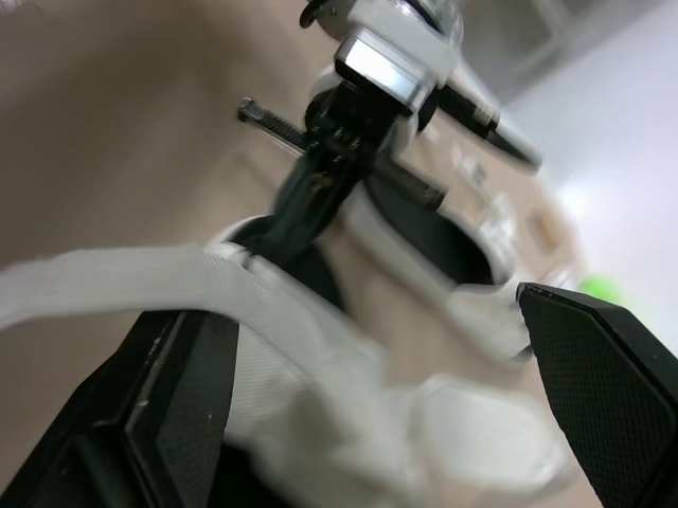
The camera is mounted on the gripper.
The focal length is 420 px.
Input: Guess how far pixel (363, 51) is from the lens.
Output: Approximately 164 mm.
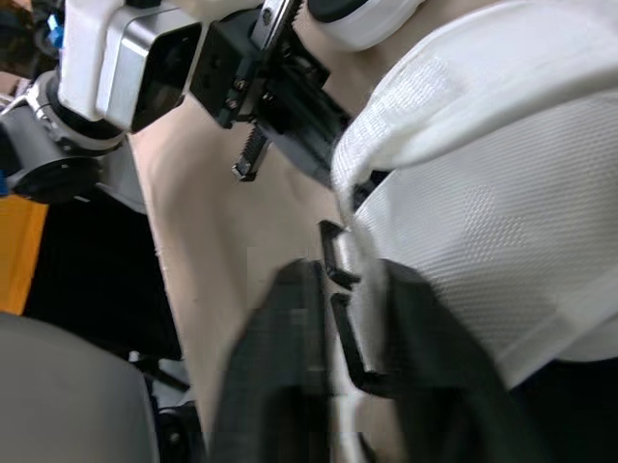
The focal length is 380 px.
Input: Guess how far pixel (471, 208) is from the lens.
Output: Approximately 100 mm.
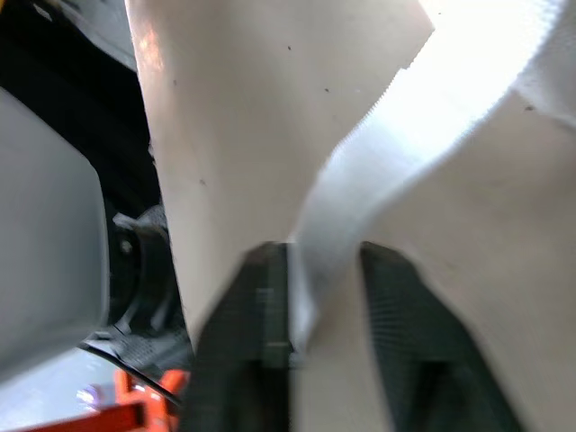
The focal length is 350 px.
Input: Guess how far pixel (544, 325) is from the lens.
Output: Approximately 81 mm.
